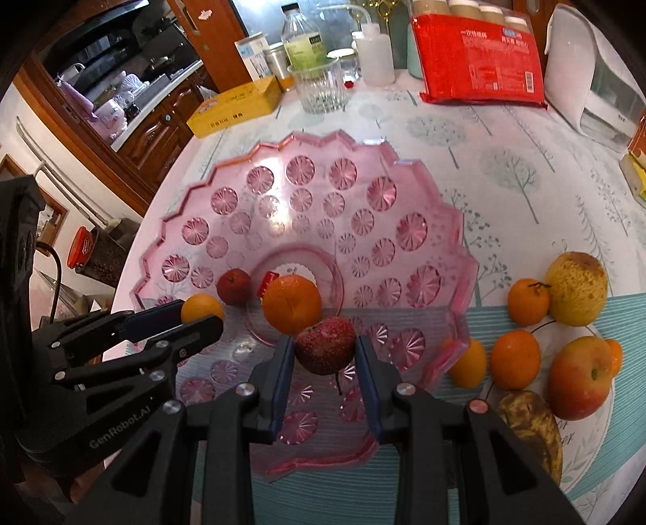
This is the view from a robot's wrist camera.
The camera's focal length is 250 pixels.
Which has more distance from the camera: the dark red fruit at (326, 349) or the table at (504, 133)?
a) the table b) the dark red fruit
a)
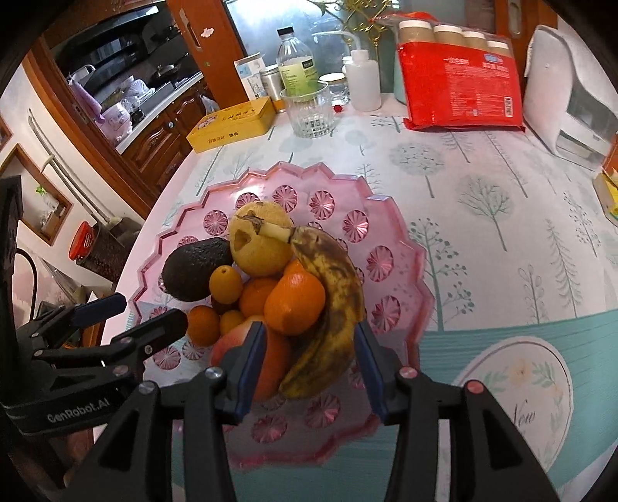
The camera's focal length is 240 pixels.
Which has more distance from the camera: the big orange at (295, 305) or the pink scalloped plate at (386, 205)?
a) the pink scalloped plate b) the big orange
a)
